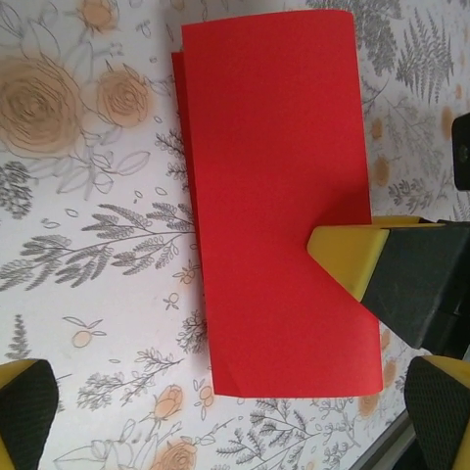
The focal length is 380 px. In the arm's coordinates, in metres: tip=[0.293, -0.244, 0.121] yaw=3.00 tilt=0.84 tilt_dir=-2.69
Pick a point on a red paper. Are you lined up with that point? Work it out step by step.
Red paper: pixel (276, 146)
Going straight down, the gripper lands at: (72, 310)
Error right in the image: about 0.083 m
Error up in the image: about 0.076 m
Image right, in the arm's axes = (cos(yaw), sin(yaw)) = (cos(3.00), sin(3.00)) = (-0.990, 0.141)
Image up, in the arm's axes = (-sin(yaw), cos(yaw)) = (-0.141, -0.990)
Move = error right * image right + error up * image up = 0.083 * (-0.990, 0.141) + 0.076 * (-0.141, -0.990) = (-0.093, -0.064) m
New position = tip + move = (0.293, -0.244) + (-0.093, -0.064) = (0.200, -0.308) m
Length of the move = sqrt((-0.093)^2 + (-0.064)^2) = 0.113 m
Lined up (within 0.02 m)? 0.113 >= 0.02, so no
